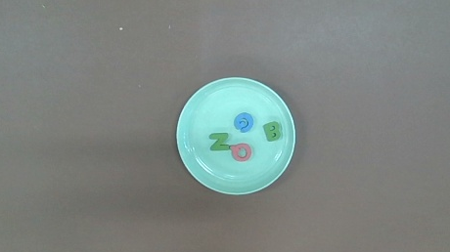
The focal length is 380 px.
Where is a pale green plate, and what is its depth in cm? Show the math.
Location: (237, 137)
Opposite edges: (176, 135), (294, 135)
Apparent span = 294 - 176 = 118 px
Physical span: about 19.8 cm
Depth = focal length * physical span / apparent span = 380 * 19.8 / 118 = 63.8 cm
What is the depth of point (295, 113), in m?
0.646
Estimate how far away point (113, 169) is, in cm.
67.8
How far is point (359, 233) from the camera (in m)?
0.686
